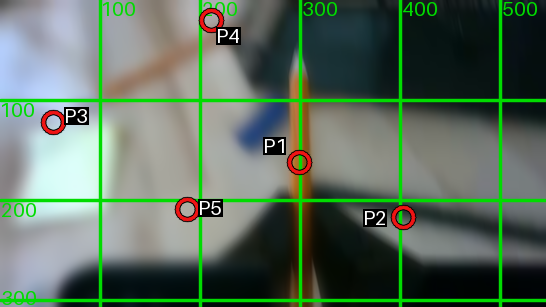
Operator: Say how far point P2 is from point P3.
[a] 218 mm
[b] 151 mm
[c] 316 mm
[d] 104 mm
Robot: [c]
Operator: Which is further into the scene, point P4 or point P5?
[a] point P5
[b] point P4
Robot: [b]
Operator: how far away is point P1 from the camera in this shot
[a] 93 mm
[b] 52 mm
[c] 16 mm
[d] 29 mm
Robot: [a]
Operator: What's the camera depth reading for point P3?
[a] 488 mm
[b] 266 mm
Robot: [b]
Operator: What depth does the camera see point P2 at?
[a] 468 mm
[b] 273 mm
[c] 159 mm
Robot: [c]
